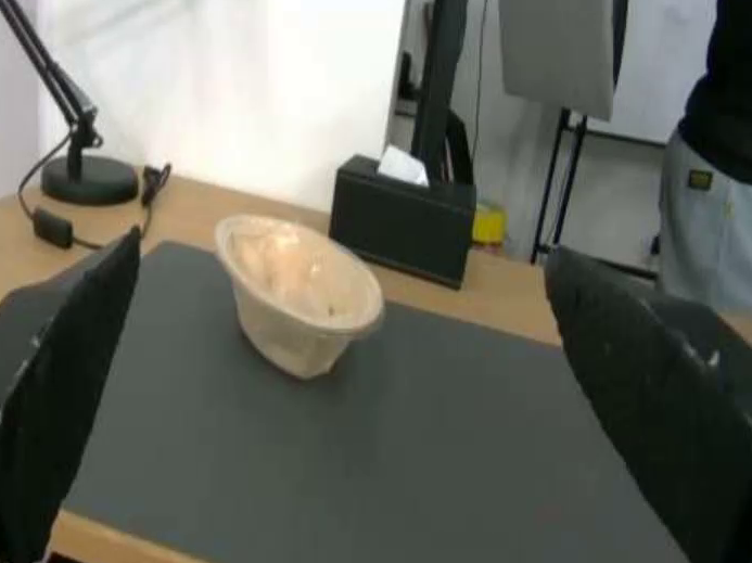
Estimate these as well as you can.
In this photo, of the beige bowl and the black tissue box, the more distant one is the black tissue box.
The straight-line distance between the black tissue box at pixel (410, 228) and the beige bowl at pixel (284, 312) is 353 millimeters.
